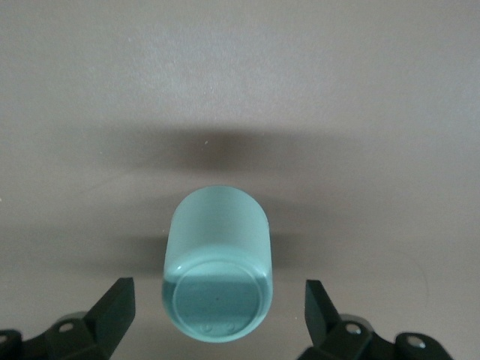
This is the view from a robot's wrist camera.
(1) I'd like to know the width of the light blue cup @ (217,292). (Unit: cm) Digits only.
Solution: 5.5
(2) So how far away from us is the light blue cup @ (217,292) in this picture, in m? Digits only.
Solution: 0.141
